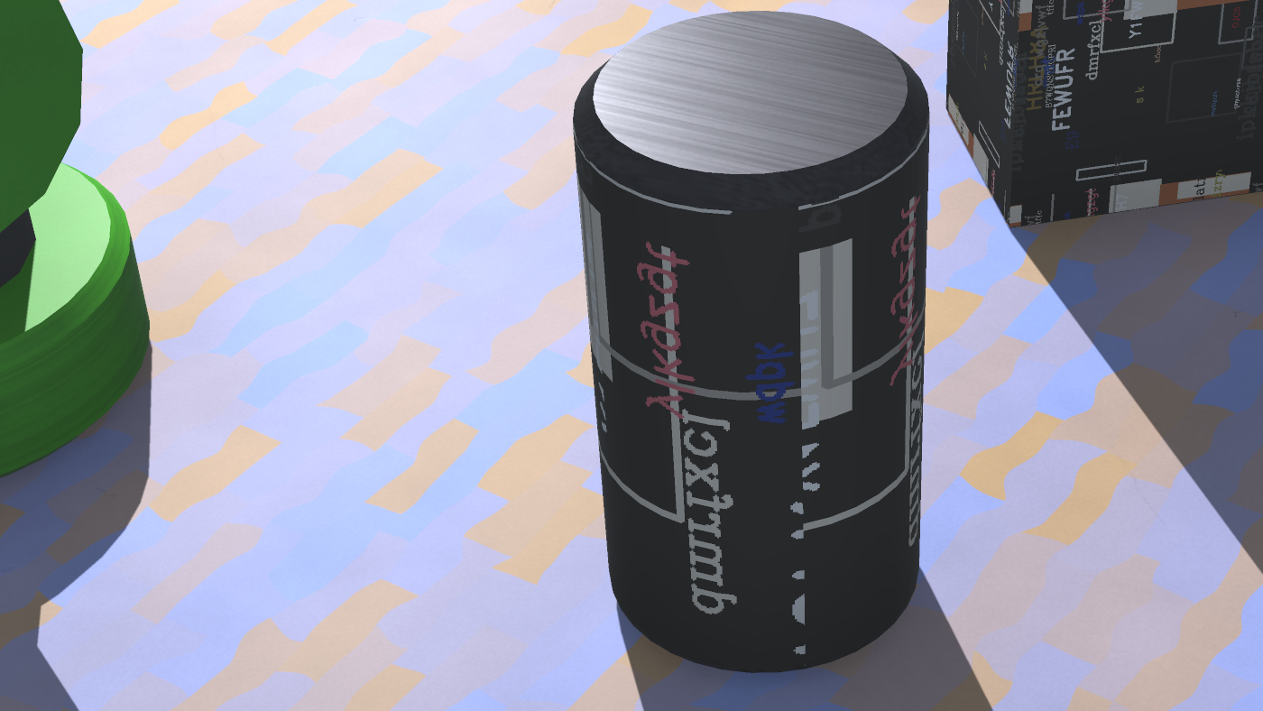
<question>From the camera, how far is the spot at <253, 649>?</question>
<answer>51.1cm</answer>
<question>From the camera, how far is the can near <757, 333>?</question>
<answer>44.0cm</answer>
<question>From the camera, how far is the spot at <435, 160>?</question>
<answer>66.1cm</answer>
